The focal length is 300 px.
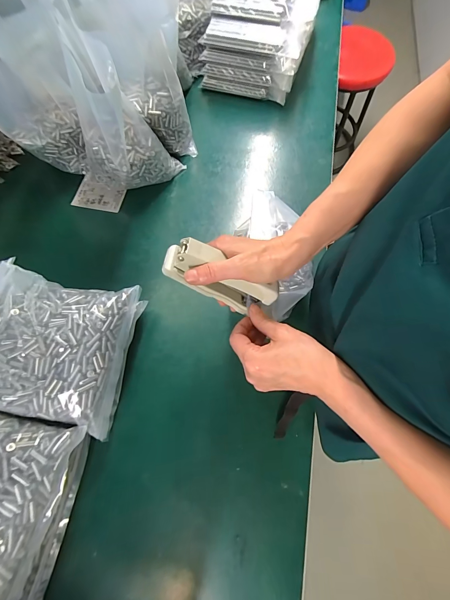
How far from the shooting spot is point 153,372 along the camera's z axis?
43.6 centimetres

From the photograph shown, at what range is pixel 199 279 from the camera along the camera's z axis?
277 mm

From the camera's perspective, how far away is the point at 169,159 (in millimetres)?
532

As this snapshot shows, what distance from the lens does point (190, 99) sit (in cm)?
62.2

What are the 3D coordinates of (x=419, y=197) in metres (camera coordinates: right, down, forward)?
(0.118, -0.063, 0.173)

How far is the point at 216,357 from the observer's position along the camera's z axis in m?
0.447

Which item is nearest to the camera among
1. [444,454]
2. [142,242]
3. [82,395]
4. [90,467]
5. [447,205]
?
[447,205]

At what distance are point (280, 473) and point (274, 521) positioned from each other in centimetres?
5.1

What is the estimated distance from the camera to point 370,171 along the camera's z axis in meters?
0.261

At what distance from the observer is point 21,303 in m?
0.391

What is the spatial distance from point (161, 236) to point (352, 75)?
108.2 cm

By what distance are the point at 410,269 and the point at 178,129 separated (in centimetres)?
50.3

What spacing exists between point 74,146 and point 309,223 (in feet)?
1.475

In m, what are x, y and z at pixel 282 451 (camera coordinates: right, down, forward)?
(0.076, 0.198, 0.401)

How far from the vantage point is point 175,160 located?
1.804ft

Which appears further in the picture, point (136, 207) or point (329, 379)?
point (136, 207)

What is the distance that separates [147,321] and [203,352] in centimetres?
10.1

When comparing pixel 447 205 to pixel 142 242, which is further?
pixel 142 242

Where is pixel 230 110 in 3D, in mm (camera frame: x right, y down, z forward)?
(11, -411, 616)

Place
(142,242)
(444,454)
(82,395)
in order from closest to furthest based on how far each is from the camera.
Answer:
(444,454) → (82,395) → (142,242)

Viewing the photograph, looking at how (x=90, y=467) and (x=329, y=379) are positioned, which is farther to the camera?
(x=90, y=467)

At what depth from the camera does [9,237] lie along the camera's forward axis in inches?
20.53

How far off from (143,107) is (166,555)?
2.111 ft
